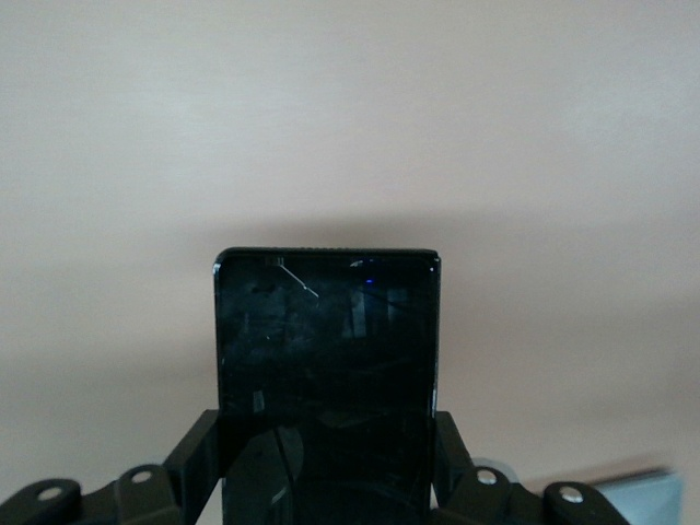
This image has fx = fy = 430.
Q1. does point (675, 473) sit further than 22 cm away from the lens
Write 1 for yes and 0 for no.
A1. 1

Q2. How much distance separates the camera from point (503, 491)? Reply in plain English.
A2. About 10.4 cm.

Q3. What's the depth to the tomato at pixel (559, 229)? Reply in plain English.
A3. I don't see any tomato in this image.

